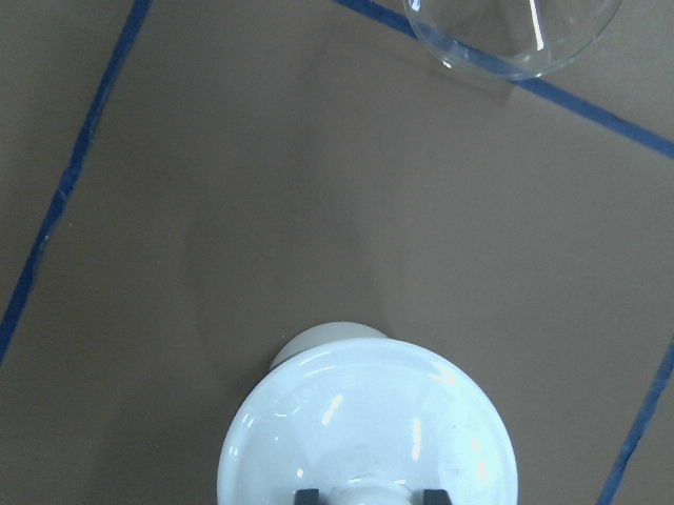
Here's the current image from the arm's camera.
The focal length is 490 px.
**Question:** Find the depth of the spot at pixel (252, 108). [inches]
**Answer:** approx. 12.0 inches

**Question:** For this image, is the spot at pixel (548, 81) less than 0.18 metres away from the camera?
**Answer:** no

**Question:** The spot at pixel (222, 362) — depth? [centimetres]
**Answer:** approx. 30.9 centimetres

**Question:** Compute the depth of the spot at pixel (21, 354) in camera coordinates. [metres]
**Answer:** approx. 0.305 metres

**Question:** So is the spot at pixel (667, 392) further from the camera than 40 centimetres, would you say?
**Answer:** no

